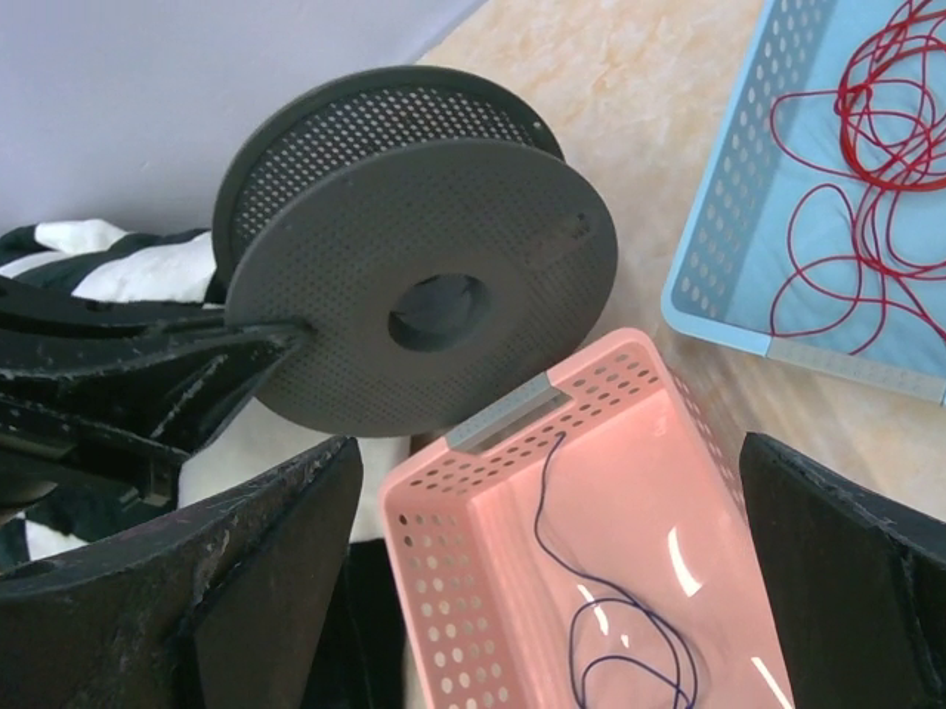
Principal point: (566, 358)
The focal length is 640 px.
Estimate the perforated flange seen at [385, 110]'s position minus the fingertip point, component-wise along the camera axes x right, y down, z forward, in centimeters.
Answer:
(-7.9, -13.5, 14.3)
